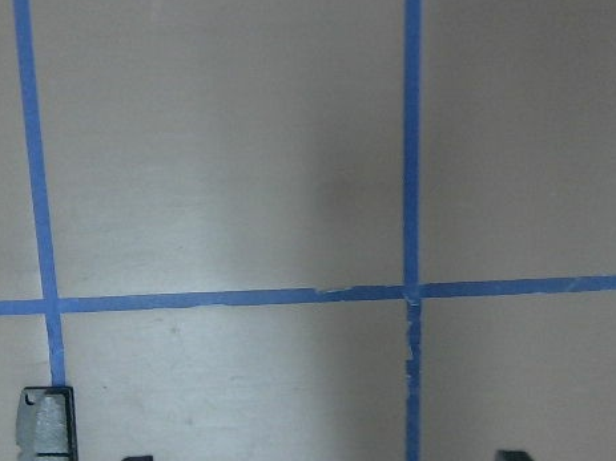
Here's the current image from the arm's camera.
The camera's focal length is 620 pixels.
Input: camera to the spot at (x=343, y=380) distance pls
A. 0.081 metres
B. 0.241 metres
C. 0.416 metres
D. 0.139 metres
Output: C
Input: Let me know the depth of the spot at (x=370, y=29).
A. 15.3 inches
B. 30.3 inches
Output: A
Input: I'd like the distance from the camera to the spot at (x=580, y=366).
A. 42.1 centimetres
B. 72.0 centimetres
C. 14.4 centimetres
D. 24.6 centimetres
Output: A
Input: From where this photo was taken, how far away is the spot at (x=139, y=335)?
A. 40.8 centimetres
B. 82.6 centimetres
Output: A
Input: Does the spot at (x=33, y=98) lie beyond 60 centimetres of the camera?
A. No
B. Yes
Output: A
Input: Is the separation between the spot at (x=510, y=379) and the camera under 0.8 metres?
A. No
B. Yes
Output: B
